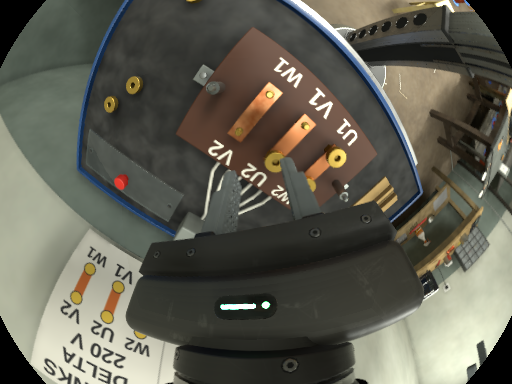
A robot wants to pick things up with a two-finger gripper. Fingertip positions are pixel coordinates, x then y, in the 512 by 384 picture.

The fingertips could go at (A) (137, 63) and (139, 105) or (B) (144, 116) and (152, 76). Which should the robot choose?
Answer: A

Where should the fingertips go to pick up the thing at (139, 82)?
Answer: [[137, 99], [138, 69]]

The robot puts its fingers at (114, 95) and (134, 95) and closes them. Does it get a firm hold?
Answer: No

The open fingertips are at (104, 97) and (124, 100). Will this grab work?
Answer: Yes

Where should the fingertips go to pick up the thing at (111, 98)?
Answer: [[112, 89], [115, 117]]

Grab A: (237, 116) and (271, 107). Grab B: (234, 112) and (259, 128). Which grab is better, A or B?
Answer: B

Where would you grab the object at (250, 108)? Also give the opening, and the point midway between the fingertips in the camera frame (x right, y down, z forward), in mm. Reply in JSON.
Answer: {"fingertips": [[239, 101], [267, 122]], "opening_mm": 42, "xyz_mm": [-2, -94, 186]}

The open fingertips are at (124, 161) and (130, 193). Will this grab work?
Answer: Yes

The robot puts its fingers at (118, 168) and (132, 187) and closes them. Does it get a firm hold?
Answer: Yes

